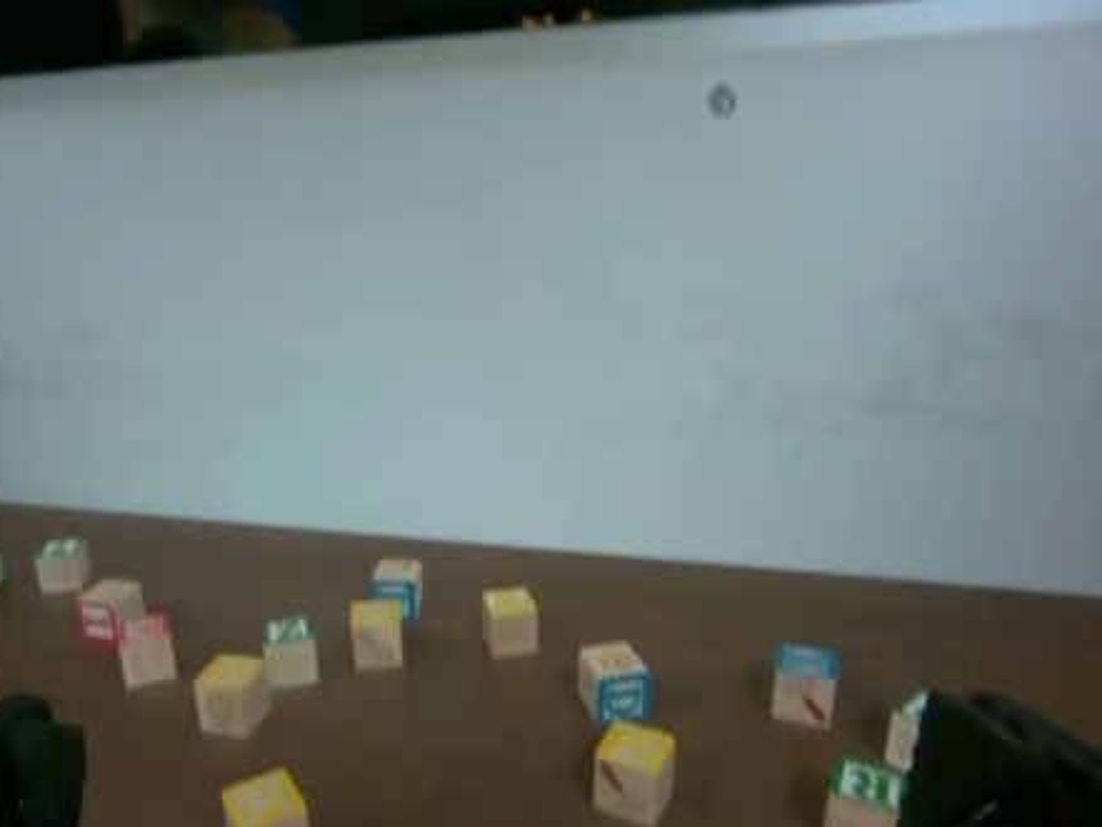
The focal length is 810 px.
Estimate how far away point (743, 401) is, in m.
0.60
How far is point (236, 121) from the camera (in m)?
0.64
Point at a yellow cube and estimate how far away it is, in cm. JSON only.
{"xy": [266, 808], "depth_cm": 36.1}
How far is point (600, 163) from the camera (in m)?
0.58
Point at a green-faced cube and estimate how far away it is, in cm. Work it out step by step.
Pixel: (293, 638)
Edge pixels: (286, 621), (294, 685)
Size in the image = sqrt((294 - 286)**2 + (685 - 621)**2) = 64 px
Actual size ~ 4.0 cm
Depth = focal length * actual size / size in the image = 810 * 4.0 / 64 = 50.6 cm
